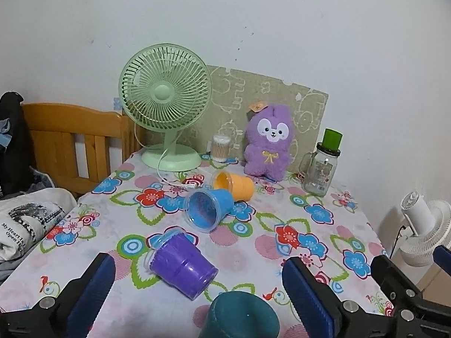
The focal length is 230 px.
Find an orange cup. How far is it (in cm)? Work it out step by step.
Position in the image: (234, 186)
Endpoints: (215, 176), (253, 195)
Apparent size = sqrt((253 - 215)^2 + (195 - 176)^2) = 42 px
Actual size: about 9.3 cm
Depth = focal length * actual size / apparent size = 230 * 9.3 / 42 = 50.9 cm
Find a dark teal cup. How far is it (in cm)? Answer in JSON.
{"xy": [238, 331], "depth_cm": 15.3}
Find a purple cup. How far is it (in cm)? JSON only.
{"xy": [182, 266], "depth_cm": 27.3}
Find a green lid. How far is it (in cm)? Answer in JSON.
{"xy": [332, 139], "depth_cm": 52.1}
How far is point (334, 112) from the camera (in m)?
0.60
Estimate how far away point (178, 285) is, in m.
0.28
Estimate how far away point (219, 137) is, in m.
0.68
